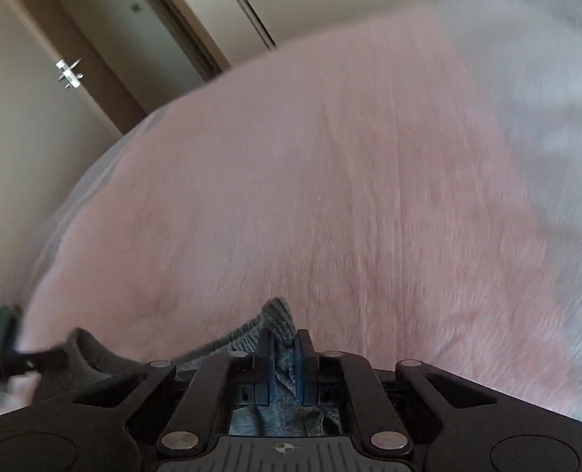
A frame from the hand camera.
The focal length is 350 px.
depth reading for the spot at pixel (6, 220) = 1.334 m
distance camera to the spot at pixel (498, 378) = 0.160 m
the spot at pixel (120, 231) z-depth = 0.546 m
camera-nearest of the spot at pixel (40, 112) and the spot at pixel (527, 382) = the spot at pixel (527, 382)
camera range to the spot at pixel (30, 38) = 1.472 m
